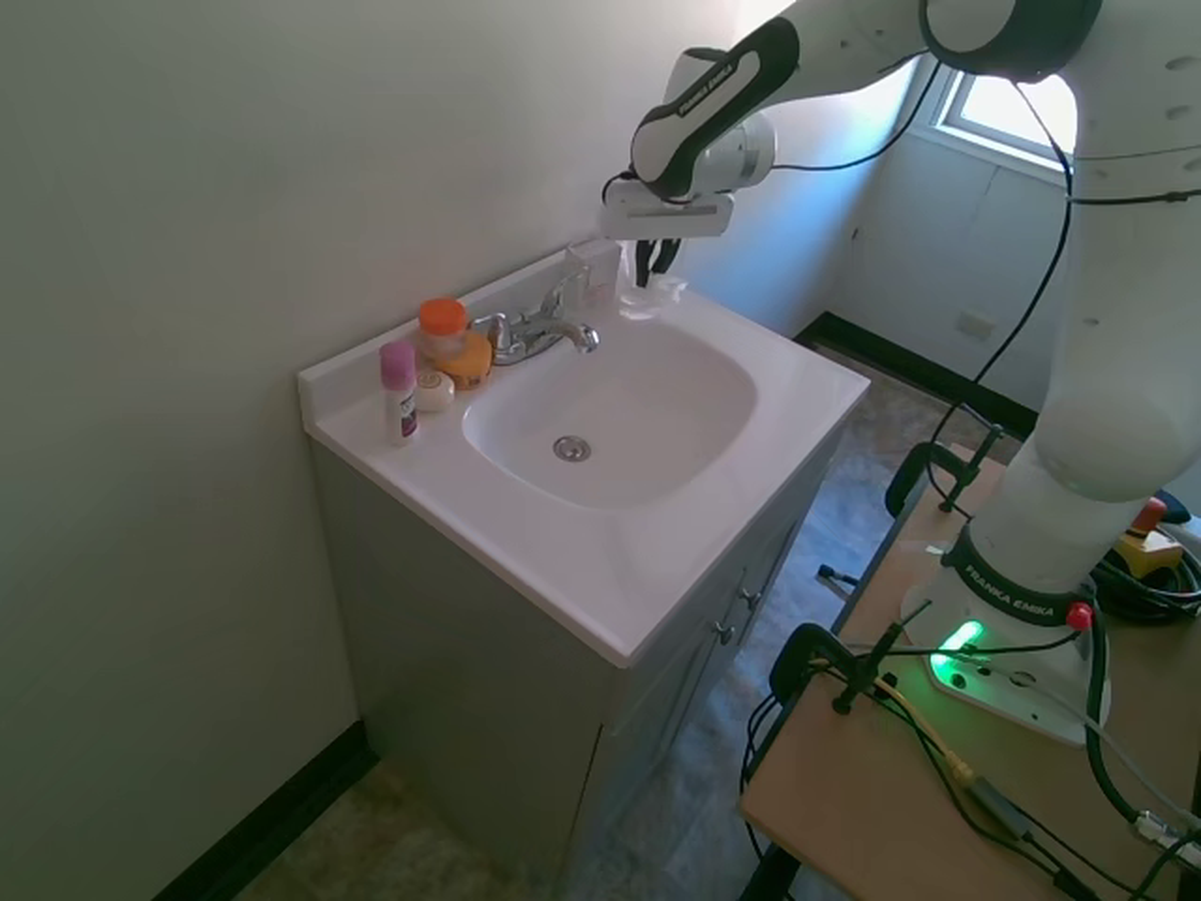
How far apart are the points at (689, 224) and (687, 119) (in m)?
0.275
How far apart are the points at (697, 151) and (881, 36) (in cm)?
20.8
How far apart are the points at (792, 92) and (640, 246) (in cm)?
38.1
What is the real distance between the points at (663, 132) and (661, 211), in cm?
21.3
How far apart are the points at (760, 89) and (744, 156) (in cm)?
14.7
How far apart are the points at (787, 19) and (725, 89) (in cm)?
8.3
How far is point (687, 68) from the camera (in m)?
0.883
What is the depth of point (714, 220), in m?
1.074
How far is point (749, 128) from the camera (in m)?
0.861
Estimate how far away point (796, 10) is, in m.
0.691
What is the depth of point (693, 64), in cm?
87.7
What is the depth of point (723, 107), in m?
0.756
